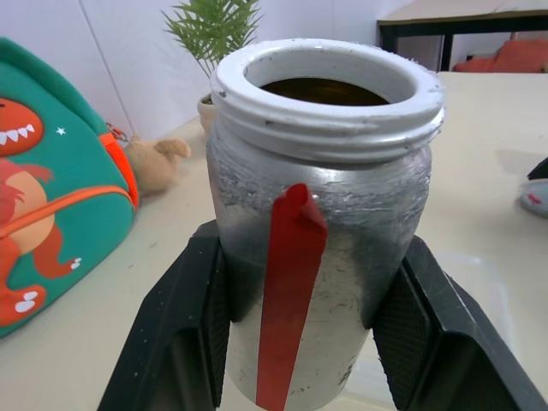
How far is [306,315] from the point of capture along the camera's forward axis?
2.74 inches

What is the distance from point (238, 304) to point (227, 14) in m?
0.494

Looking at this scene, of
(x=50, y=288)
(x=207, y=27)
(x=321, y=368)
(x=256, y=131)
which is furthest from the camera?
(x=207, y=27)

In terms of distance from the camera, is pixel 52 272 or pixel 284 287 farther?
pixel 52 272

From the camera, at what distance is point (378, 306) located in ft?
0.252

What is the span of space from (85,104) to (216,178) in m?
0.365

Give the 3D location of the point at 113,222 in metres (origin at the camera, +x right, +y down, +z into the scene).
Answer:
(-0.173, 0.018, 0.366)

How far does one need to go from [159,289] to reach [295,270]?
27mm

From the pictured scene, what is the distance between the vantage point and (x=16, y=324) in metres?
0.311

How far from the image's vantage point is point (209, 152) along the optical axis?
0.214 feet

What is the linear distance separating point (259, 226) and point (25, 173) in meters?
0.338

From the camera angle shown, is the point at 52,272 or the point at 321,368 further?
the point at 52,272

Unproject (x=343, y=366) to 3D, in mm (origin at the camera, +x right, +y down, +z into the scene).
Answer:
(18, 42, 87)

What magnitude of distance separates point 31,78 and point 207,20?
247mm

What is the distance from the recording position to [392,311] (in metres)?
0.075

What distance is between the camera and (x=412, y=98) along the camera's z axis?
0.057 metres

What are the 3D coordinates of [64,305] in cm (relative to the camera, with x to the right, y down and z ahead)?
(-20.7, 10.0, 33.4)

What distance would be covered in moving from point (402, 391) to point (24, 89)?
15.53 inches

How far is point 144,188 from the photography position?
0.461 m

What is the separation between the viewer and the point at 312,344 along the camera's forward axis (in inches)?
3.00

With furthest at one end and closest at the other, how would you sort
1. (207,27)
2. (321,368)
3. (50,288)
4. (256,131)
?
(207,27) → (50,288) → (321,368) → (256,131)

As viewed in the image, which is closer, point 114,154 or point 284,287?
point 284,287

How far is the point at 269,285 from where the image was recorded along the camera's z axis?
0.217ft
